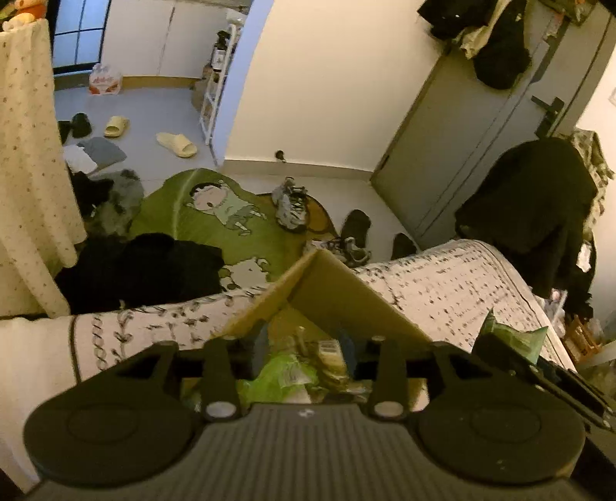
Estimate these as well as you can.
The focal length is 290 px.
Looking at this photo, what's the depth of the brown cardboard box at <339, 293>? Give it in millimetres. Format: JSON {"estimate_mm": 290}
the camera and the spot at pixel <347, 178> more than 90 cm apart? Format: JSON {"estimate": true}
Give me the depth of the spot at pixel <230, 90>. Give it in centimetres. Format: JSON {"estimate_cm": 107.0}
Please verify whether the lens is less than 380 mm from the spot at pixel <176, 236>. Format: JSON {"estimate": false}
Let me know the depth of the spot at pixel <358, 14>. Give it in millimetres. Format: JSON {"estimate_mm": 853}
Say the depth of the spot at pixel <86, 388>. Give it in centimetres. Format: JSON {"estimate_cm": 5.3}
